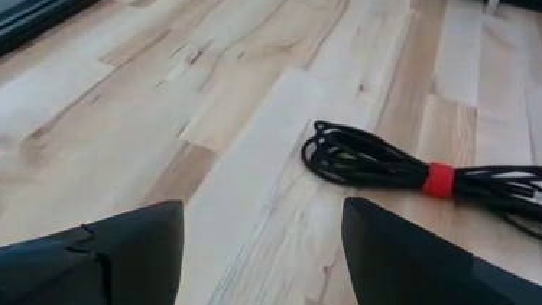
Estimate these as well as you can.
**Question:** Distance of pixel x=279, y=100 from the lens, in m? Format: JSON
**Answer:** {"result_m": 0.412}

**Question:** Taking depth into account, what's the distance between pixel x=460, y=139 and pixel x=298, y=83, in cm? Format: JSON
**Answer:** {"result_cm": 14.6}

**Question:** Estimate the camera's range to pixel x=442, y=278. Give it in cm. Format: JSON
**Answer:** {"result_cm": 7.0}

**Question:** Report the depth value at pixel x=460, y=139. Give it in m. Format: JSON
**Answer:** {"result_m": 0.412}

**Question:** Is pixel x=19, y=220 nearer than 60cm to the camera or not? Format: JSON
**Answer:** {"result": true}

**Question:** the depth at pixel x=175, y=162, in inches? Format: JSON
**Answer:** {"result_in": 13.2}

